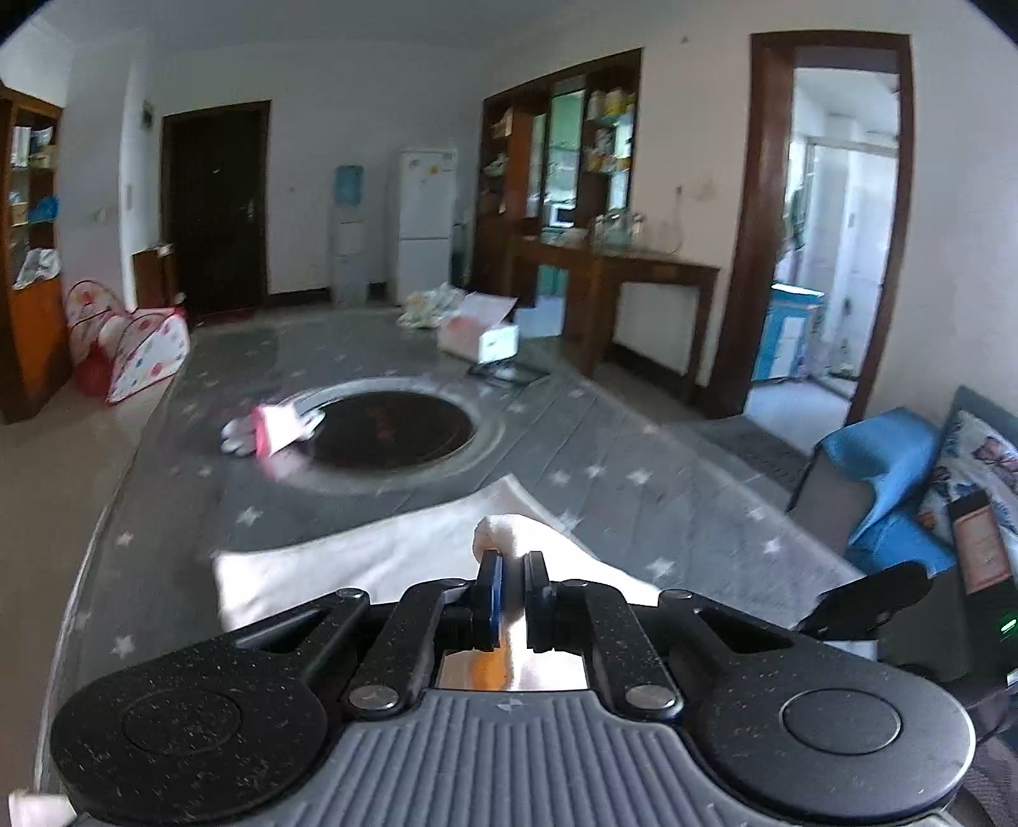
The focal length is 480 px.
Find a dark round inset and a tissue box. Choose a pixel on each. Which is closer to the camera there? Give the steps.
Dark round inset: pixel (376, 429), depth ≈ 56.8 cm
Tissue box: pixel (461, 337), depth ≈ 79.1 cm
Compare the depths: 56.8 < 79.1
Closer to the camera: dark round inset
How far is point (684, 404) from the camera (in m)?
2.40
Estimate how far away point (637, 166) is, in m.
2.32
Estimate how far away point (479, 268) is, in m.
4.23
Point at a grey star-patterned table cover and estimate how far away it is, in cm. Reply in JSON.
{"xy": [659, 512], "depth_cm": 44.8}
